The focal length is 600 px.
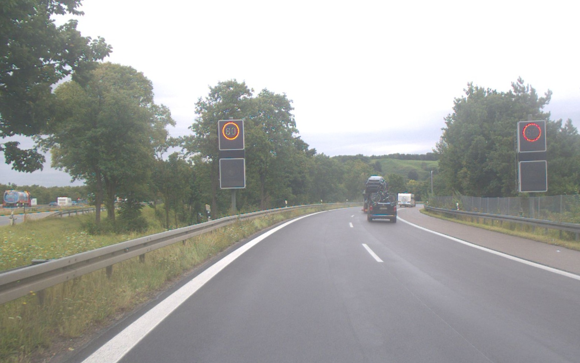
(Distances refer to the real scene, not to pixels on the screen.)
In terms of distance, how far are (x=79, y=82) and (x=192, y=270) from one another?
447cm

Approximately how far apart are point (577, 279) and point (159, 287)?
8322 mm

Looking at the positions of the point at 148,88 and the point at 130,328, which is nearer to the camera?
the point at 130,328

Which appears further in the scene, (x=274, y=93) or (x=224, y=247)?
(x=274, y=93)

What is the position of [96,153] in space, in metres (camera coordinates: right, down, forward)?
(-10.99, -1.53, 34.43)

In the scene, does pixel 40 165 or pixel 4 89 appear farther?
pixel 40 165

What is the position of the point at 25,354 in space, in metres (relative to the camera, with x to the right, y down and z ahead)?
(-2.45, 1.52, 5.57)

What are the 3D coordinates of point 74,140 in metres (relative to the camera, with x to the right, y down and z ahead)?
(-12.12, -2.19, 34.07)

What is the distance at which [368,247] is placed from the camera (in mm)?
19329

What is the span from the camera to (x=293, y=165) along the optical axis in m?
65.4

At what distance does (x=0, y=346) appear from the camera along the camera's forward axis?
18.4 feet

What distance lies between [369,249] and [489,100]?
43.9 meters

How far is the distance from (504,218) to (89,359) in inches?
1202

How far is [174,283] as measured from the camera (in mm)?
10642

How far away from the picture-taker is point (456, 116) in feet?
208

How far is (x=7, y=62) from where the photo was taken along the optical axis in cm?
998

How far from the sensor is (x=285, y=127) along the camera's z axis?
6492 centimetres

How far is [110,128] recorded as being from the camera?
109 feet

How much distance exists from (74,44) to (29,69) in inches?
44.0

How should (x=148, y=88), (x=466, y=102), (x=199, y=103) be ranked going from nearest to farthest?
(x=199, y=103) → (x=148, y=88) → (x=466, y=102)

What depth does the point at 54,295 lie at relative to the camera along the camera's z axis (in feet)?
26.5

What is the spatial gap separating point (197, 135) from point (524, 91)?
23739 mm

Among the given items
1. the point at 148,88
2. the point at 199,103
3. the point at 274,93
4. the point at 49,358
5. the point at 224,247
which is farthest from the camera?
the point at 274,93
